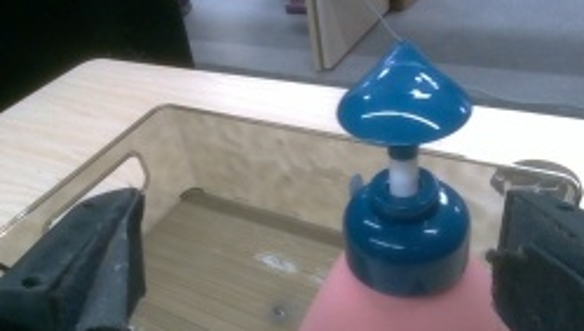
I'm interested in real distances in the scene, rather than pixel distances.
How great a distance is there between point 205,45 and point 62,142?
186.4 cm

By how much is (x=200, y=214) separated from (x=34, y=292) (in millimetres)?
313

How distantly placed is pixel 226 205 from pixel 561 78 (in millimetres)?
1656

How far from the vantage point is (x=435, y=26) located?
2.136 m

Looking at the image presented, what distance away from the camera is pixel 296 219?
0.353 meters

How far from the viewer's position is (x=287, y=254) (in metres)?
0.330

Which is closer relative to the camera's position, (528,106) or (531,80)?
(528,106)

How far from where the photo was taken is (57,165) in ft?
1.508

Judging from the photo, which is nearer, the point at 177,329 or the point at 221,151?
the point at 177,329

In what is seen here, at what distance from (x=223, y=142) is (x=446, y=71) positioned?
1646 mm

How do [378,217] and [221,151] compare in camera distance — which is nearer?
[378,217]

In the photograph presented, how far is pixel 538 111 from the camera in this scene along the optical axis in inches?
62.80

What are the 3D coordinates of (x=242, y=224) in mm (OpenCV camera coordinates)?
(-35, 42, 359)

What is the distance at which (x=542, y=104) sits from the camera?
1618 mm

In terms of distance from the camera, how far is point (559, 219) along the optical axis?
8.4 cm

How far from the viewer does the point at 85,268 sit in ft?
0.237

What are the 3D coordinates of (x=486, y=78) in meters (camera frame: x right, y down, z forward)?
(0.661, -0.294, 1.774)

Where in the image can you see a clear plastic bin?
(163, 151)
